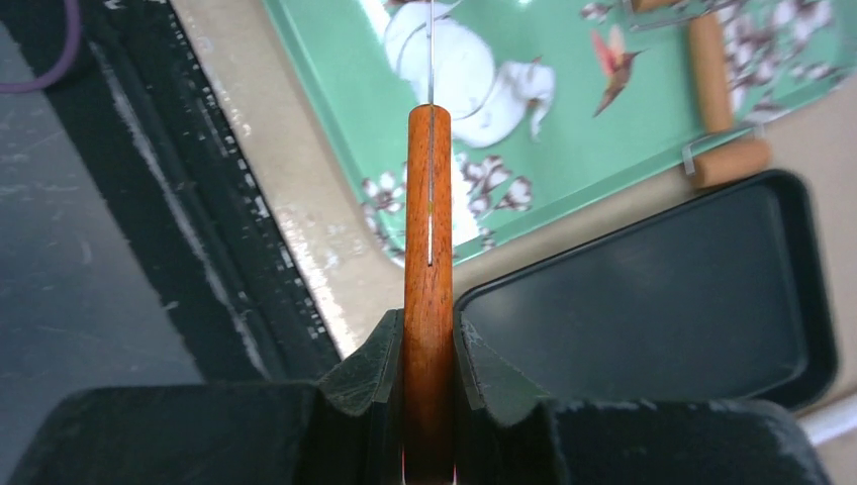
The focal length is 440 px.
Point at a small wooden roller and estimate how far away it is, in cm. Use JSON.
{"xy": [727, 164], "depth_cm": 36.0}
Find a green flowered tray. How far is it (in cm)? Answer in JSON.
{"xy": [563, 88], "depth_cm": 36.2}
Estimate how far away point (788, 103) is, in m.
0.379
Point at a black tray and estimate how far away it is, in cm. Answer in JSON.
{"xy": [673, 312], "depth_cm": 41.5}
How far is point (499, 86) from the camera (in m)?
0.353
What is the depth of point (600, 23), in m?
0.355
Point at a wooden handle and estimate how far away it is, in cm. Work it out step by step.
Location: (426, 343)
Endpoints: (406, 294), (452, 294)
Span in the image = 452 − 406 = 46 px
True span ≈ 1.3 cm
Distance from the camera = focal length × true span ÷ span in the image = 440 × 1.3 ÷ 46 = 12.4 cm
